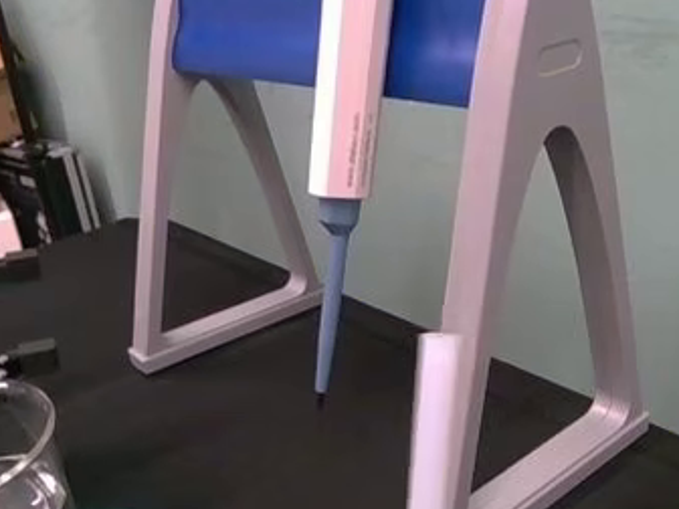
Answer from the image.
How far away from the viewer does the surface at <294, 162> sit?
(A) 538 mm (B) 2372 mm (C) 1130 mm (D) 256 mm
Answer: (C) 1130 mm
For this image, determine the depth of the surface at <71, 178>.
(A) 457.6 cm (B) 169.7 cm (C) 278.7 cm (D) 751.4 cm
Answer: (B) 169.7 cm
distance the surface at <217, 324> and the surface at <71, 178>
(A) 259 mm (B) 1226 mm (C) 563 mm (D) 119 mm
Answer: (B) 1226 mm
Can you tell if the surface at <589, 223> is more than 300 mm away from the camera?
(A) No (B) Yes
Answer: (B) Yes
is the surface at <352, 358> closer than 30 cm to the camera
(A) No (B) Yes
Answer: (A) No
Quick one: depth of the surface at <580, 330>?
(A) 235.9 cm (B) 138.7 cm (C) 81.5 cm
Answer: (C) 81.5 cm
